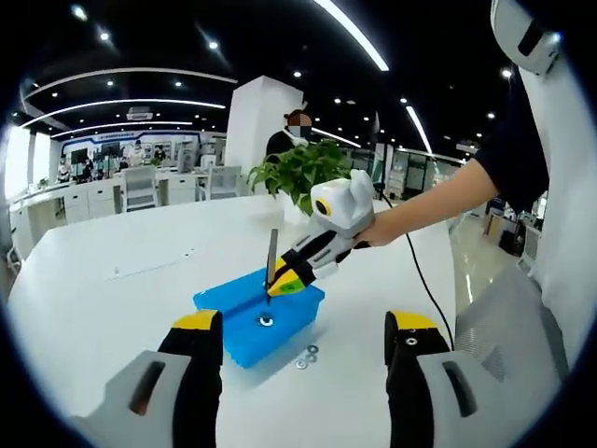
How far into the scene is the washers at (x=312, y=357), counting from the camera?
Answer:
It's 8.8 inches away.
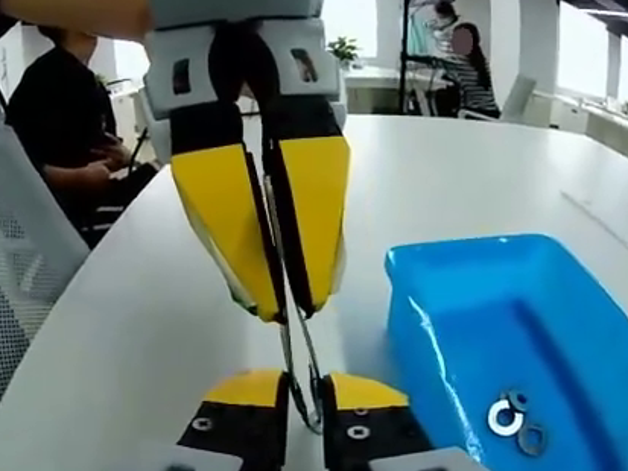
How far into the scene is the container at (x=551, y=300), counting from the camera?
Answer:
It's 6.4 inches away.
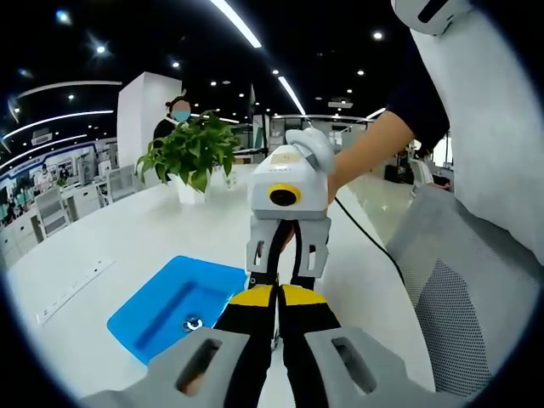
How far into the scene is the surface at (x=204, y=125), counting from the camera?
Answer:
It's 22.6 inches away.
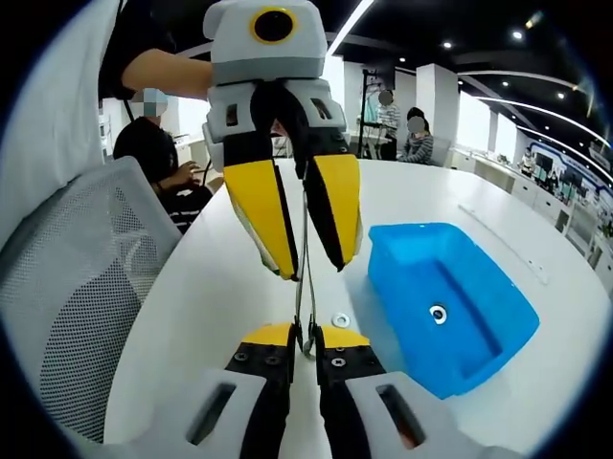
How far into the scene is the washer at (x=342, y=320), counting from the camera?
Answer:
It's 6.3 inches away.
